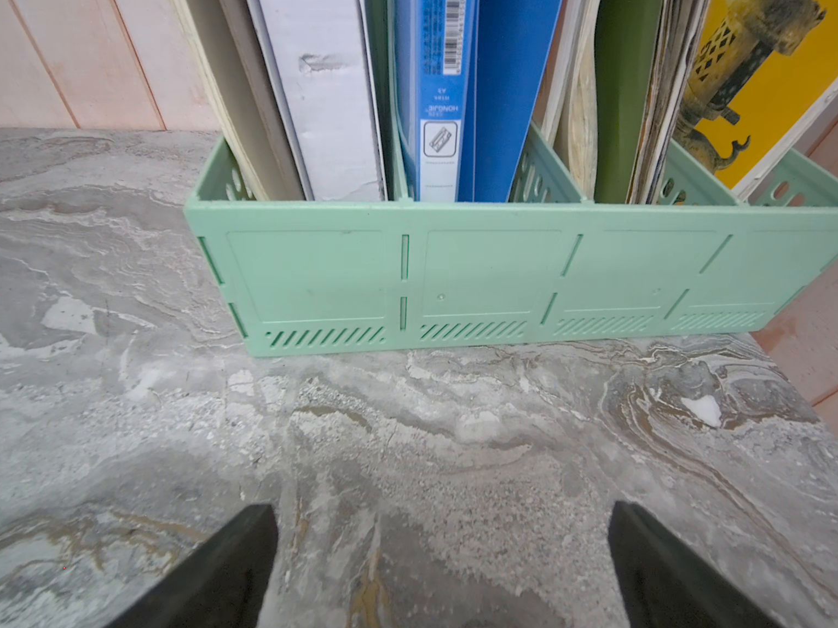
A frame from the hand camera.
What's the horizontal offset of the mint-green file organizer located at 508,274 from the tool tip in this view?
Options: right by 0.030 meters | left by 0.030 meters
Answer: right by 0.030 meters
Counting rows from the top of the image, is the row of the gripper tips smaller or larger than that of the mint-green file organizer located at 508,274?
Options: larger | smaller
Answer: larger
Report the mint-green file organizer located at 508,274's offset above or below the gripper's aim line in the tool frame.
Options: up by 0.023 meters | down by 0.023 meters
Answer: up by 0.023 meters
